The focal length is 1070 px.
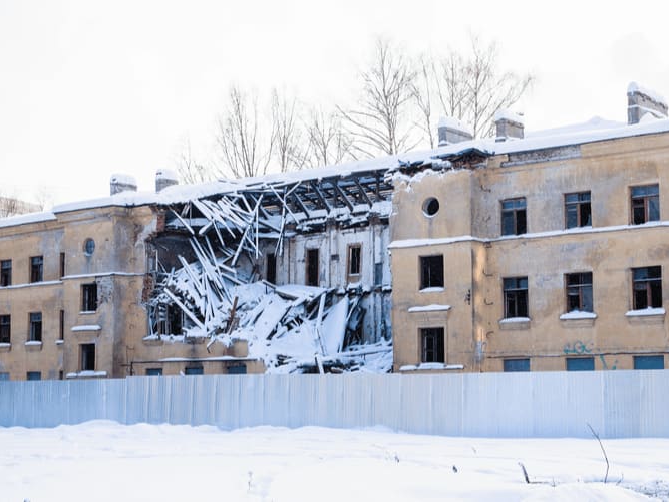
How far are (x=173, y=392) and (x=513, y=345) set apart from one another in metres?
10.8

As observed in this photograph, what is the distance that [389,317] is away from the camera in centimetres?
3867

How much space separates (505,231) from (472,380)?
311 inches

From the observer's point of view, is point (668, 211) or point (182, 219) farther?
point (182, 219)

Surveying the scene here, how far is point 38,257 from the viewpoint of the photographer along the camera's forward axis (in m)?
47.2

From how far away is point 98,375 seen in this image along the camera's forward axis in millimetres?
42125

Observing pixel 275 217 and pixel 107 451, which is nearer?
pixel 107 451

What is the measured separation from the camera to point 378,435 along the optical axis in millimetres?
28227

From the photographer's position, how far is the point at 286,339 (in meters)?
38.6

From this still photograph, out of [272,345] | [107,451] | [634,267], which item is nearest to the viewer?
[107,451]

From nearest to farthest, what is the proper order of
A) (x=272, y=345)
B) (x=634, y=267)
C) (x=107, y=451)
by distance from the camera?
(x=107, y=451) → (x=634, y=267) → (x=272, y=345)

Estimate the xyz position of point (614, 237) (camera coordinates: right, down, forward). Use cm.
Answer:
(851, -41, 3228)

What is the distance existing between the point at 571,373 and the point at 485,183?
32.0ft

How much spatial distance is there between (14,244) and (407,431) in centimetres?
2568

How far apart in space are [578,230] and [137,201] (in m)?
18.1

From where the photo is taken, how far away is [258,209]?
4179 centimetres

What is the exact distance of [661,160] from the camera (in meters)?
31.6

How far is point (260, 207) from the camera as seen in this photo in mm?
42476

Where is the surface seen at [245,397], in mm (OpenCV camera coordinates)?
(-2649, 4338, 32044)

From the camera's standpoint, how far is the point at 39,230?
46994mm

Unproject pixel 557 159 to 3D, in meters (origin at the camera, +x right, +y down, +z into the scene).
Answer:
(6.99, -2.88, 33.38)

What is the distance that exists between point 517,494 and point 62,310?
32.0 metres
